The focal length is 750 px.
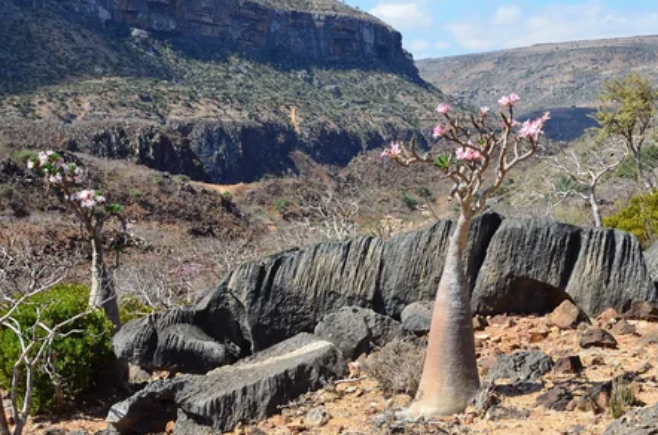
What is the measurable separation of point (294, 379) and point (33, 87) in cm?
4520

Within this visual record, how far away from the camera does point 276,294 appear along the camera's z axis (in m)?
8.03

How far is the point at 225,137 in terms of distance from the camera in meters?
50.8

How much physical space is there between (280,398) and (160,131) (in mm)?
40121

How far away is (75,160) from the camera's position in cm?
3239

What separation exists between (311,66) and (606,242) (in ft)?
229

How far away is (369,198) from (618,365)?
103ft

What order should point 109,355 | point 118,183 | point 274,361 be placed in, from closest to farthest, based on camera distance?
point 274,361, point 109,355, point 118,183

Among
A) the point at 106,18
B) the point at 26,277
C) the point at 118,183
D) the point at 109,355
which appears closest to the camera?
the point at 109,355

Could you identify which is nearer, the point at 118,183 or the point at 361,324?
the point at 361,324

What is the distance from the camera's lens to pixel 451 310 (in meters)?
5.21

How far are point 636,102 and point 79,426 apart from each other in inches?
784

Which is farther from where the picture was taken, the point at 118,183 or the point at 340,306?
the point at 118,183

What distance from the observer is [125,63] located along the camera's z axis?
58.9 meters

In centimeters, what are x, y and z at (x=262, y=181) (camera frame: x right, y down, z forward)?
(-451, -248, 5127)

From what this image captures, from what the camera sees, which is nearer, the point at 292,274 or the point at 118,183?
the point at 292,274

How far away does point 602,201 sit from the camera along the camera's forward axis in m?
22.7

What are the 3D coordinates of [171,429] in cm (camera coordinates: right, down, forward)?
(-136, 184, 647)

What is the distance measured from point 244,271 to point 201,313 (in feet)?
2.08

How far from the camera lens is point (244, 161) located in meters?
51.8

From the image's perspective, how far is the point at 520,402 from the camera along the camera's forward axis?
532 cm

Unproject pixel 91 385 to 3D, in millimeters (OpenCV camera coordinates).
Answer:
(-2559, 1804, 8056)

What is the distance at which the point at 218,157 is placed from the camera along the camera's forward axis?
49648 mm
